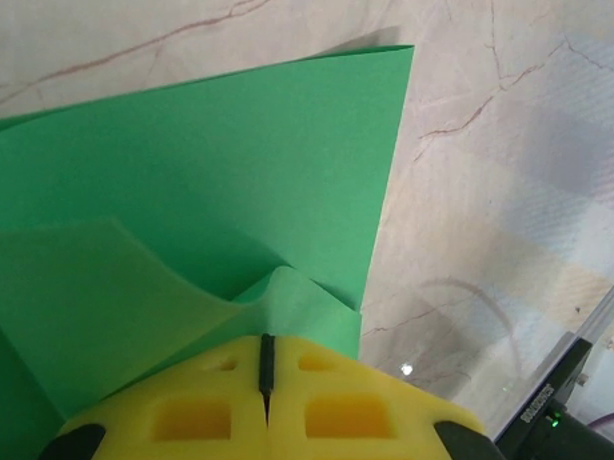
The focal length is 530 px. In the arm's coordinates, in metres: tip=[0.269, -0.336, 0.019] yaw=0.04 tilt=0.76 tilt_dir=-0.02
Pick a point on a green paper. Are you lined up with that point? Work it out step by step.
Green paper: pixel (128, 234)
Going straight down, the gripper lands at: (255, 358)
Gap right in the picture ≈ -0.021 m
Gap up in the picture ≈ 0.039 m
Picture right, in the arm's axes = (cos(yaw), sin(yaw)) = (cos(0.04), sin(0.04)) = (0.999, 0.040)
Picture up, in the arm's axes = (-sin(yaw), cos(yaw)) = (-0.040, 0.999)
Move = gap right · picture right + gap up · picture up = -0.021 · (0.999, 0.040) + 0.039 · (-0.040, 0.999) = (-0.023, 0.038) m
New position = tip + move = (0.269, -0.336) + (-0.023, 0.038) = (0.246, -0.298) m
Length of the move = √((-0.023)² + 0.038²) = 0.044 m
Lined up (within 0.02 m)? 0.044 ≥ 0.02, so no
